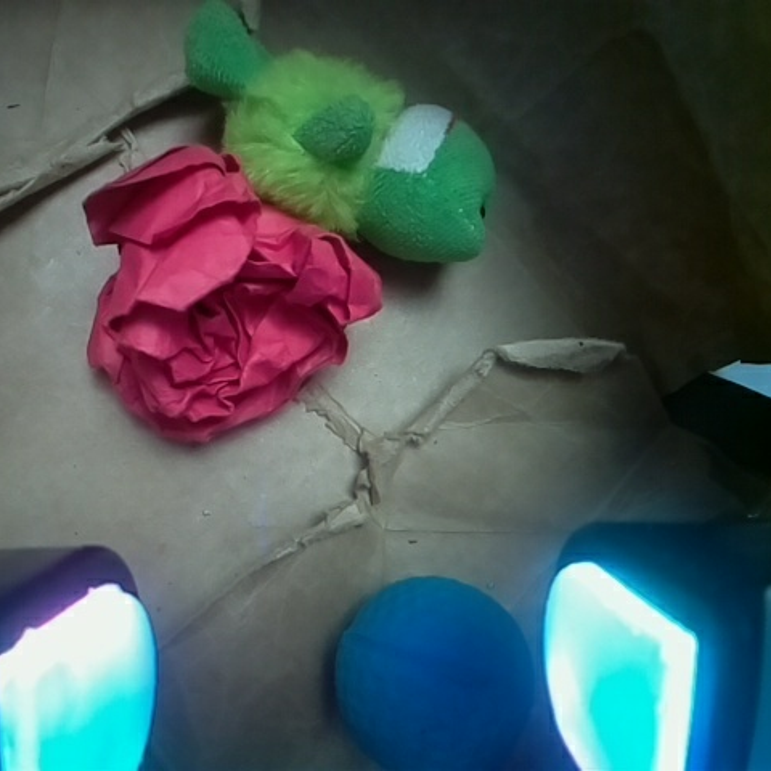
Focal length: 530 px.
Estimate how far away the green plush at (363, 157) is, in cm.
11.5
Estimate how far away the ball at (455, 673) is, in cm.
10.6
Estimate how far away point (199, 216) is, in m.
0.08
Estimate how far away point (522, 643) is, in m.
0.10
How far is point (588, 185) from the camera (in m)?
0.13
